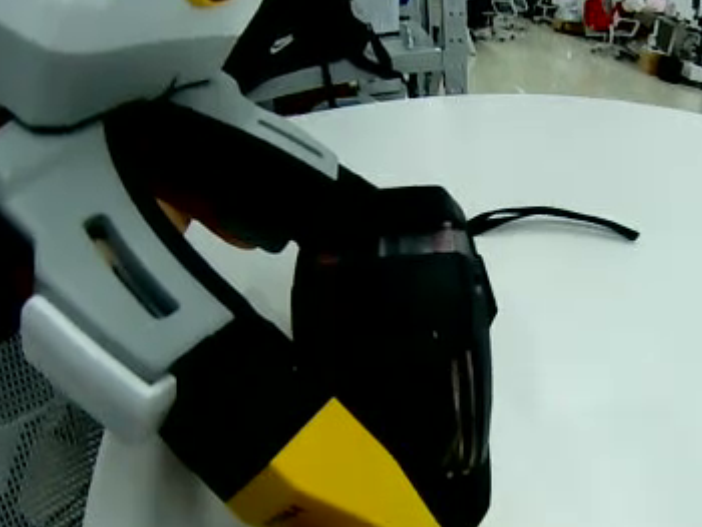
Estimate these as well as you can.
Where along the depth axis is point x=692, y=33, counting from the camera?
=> 2.725 m.
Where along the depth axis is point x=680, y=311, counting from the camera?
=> 0.162 m.
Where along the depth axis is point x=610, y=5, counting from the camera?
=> 3.385 m.
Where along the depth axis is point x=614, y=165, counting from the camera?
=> 0.280 m.
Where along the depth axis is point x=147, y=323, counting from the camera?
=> 0.067 m.
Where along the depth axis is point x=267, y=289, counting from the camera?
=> 0.220 m.
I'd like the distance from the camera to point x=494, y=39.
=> 4.119 m.
